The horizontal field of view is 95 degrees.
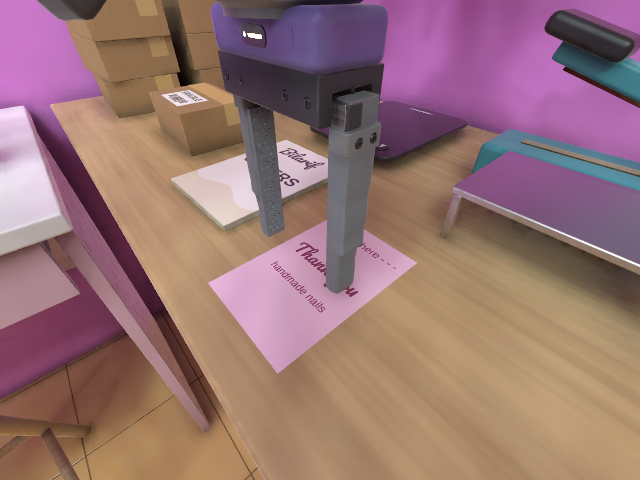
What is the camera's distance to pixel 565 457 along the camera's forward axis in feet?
0.500

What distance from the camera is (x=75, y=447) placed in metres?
0.788

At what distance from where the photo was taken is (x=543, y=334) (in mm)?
207

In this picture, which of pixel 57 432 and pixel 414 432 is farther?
pixel 57 432

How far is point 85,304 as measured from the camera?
0.912 metres

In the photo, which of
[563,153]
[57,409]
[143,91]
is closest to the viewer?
[563,153]

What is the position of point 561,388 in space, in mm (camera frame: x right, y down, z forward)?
(147, 90, 179)

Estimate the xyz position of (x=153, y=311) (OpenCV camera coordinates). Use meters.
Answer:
(-0.619, 0.266, 1.092)

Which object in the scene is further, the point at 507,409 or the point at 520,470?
the point at 507,409

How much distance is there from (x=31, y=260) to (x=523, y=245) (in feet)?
1.722

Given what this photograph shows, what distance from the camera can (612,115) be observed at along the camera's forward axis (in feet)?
1.264

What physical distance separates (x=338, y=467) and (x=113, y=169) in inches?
17.06

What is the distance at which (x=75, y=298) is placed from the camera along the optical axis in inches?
34.75

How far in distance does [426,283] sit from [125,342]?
113.7 cm

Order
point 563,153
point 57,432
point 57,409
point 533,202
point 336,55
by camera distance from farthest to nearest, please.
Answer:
point 57,409 > point 57,432 > point 563,153 > point 533,202 > point 336,55

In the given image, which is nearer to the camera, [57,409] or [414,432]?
[414,432]

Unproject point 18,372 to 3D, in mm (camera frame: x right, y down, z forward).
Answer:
(-902, 396, 879)

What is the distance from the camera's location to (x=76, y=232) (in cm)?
38.3

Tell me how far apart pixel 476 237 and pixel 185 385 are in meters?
0.787

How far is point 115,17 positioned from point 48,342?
93.4cm

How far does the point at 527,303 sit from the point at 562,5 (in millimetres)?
409

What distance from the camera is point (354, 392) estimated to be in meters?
0.177

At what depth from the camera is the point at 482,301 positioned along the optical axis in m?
0.229
